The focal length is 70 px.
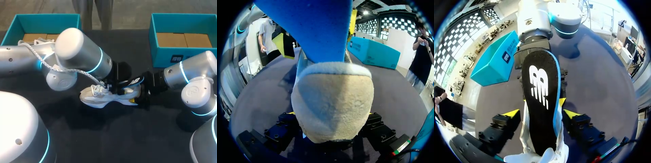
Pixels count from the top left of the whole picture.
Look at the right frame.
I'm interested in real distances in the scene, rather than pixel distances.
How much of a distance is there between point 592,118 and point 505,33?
250.16 inches

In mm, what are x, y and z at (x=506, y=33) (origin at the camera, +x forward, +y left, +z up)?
(3944, 2676, 3776)

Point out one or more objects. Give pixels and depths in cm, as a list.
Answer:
- teal box [496, 57]: 26.7 cm
- insole [540, 94]: 9.2 cm

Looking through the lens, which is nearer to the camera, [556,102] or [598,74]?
[556,102]

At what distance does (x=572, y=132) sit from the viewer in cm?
6.2

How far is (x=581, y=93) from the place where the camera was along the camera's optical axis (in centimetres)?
21.2

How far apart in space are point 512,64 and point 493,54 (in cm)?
35.4

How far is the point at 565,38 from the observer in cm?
25.4

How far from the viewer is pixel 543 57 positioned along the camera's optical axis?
8.1 centimetres

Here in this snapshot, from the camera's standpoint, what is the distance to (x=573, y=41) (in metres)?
0.35

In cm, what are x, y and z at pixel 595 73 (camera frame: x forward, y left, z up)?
(22.5, -20.9, 4.0)

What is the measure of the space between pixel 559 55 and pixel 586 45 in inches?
7.46

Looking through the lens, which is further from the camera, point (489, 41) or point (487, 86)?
point (489, 41)

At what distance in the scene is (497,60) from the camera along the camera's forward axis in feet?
0.90

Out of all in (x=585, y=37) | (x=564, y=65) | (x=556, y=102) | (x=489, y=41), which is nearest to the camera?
(x=556, y=102)

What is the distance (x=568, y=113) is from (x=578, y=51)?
325 millimetres

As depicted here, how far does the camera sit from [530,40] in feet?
0.47

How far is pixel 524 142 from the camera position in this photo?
0.323 feet
